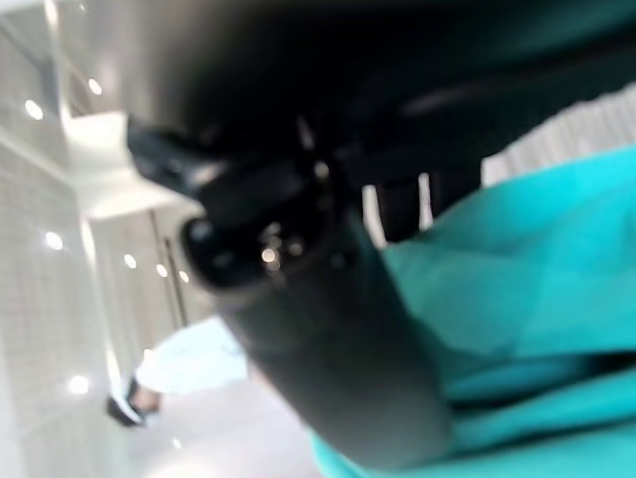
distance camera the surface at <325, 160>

Looks like 6.3 cm.

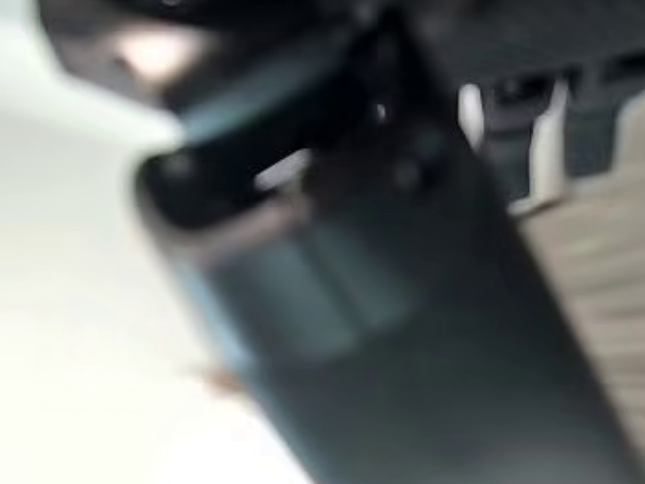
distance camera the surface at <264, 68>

Looks like 7.0 cm.

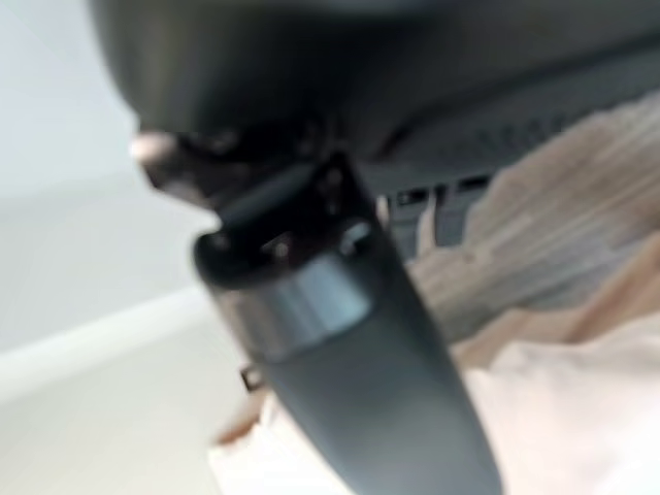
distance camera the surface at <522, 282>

Looks like 77.1 cm.

